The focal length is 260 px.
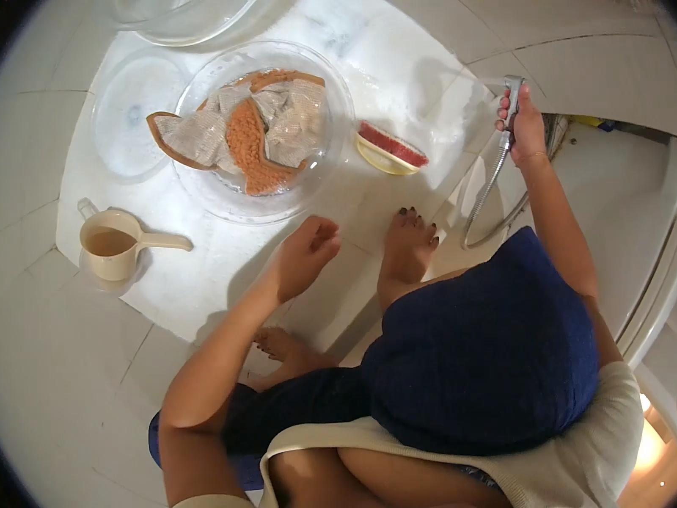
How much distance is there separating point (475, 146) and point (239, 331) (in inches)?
21.52

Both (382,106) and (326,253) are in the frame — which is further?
(382,106)

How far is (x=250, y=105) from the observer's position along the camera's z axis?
1.122 ft

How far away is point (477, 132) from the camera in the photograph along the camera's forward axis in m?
0.453

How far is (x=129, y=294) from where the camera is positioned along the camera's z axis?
529 mm

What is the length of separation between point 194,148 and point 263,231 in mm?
220

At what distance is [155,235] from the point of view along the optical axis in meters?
0.443

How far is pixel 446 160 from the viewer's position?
0.474m

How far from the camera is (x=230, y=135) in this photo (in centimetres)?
36.0

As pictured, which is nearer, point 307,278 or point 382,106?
point 307,278

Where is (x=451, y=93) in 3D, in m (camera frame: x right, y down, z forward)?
(0.226, -0.329, 0.420)

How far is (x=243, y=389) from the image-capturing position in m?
0.368

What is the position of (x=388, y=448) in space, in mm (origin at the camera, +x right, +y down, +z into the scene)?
(34, 139, 145)

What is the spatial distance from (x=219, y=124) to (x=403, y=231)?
36.9 centimetres

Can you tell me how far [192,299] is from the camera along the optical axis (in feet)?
1.799

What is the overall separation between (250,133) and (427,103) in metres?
0.335

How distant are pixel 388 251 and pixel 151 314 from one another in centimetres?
63.4

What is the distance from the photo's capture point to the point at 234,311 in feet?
0.843

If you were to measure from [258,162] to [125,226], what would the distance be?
36.2cm

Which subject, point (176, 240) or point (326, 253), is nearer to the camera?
point (326, 253)

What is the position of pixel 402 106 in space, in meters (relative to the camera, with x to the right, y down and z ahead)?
(0.118, -0.282, 0.429)
